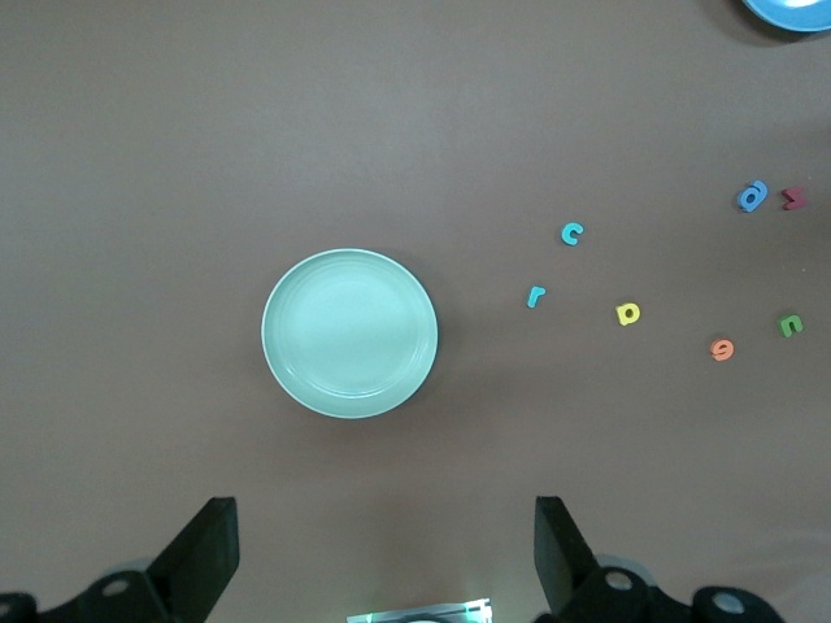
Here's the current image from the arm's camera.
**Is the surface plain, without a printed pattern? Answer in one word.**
Yes

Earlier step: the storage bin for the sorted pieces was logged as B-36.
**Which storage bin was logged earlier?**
Bin B-36

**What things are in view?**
There are two round dishes, several small colorful letters, the dark gripper fingers and a partly visible shiny object at the bottom edge.

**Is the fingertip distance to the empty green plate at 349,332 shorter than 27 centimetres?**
no

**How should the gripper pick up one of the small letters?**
Close the fingers gently on its opposite sides, keeping the tips near the surface because it is small and low.

